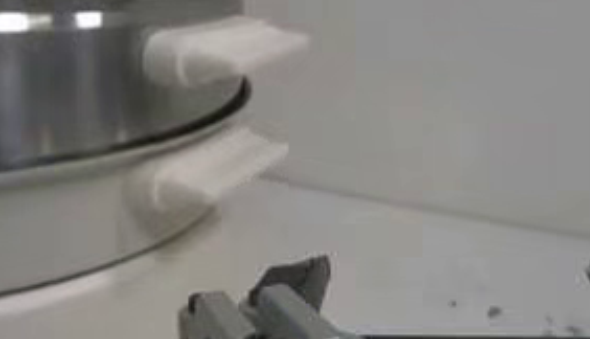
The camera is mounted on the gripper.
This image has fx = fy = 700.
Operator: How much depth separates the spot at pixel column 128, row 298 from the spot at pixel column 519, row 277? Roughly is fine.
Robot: Along the optical axis, the spot at pixel column 519, row 277 is offset behind the spot at pixel column 128, row 298 by 16 cm.
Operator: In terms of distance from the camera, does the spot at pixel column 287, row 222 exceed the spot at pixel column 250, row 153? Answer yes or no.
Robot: Yes.
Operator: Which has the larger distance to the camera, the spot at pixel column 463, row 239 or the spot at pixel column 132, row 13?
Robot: Of the spot at pixel column 463, row 239 and the spot at pixel column 132, row 13, the camera is farther from the spot at pixel column 463, row 239.
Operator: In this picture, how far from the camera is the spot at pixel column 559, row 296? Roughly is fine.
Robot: The depth at the spot at pixel column 559, row 296 is 49 cm.
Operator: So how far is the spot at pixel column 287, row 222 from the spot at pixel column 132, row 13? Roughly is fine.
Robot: The spot at pixel column 287, row 222 and the spot at pixel column 132, row 13 sit about 33 cm from each other.
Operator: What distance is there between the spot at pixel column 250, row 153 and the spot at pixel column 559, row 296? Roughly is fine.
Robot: Measured in 3D, the distance from the spot at pixel column 250, row 153 to the spot at pixel column 559, row 296 is 27 cm.
